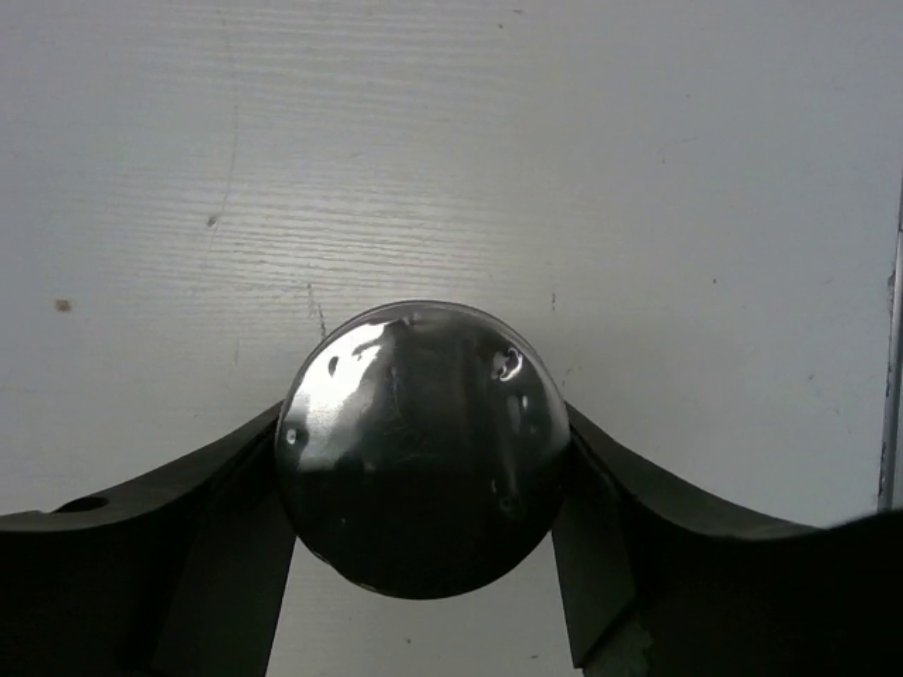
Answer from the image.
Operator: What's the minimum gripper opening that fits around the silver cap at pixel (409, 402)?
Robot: around 57 mm
